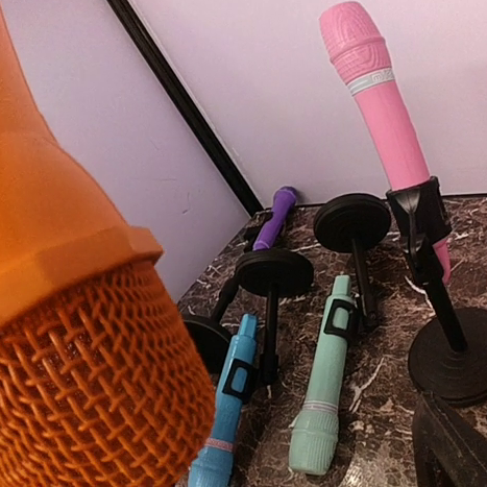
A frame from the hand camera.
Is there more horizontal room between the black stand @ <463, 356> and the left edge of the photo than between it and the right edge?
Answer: yes
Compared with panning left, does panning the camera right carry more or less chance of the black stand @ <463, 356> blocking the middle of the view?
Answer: more
